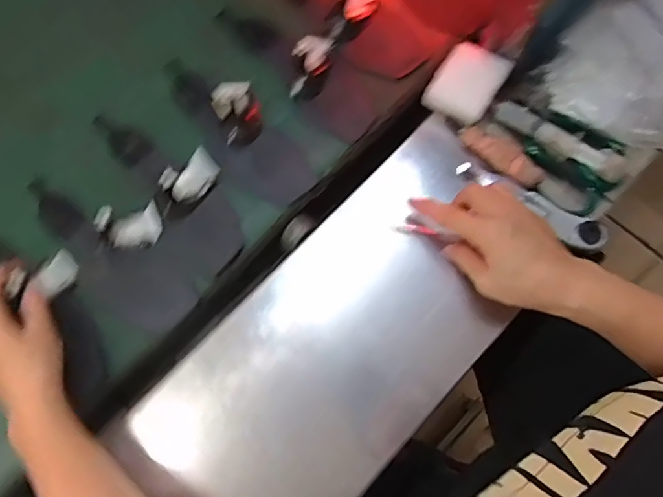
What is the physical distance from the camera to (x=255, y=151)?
56.6 centimetres

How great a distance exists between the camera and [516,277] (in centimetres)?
42.5

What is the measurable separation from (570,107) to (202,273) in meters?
0.403

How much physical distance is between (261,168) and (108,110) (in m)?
0.211

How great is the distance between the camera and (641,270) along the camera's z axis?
4.598ft

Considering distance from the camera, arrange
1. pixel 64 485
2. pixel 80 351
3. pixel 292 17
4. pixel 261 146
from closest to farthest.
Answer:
1. pixel 64 485
2. pixel 80 351
3. pixel 261 146
4. pixel 292 17

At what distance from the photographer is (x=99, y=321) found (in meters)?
0.511

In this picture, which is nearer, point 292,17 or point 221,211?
point 221,211

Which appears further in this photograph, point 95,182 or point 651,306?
point 95,182

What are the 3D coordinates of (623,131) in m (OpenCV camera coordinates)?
(0.274, -0.110, 0.481)

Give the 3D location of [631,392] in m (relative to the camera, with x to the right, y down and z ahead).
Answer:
(0.191, 0.092, 0.325)

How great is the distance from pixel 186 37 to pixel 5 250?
31.5 centimetres

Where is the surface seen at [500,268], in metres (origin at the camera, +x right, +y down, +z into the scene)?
(0.143, 0.017, 0.433)

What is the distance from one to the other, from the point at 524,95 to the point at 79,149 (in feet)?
1.667

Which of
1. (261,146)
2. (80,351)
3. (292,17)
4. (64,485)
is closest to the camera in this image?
(64,485)

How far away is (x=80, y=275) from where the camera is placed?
1.706 ft

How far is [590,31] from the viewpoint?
1.654ft

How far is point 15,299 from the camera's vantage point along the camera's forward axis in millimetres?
476

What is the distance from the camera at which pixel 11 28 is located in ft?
1.879

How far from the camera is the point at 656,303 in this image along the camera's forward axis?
0.412 m

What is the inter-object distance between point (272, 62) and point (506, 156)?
29.5cm

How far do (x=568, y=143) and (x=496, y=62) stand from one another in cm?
10.7

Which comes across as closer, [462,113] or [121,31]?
[462,113]
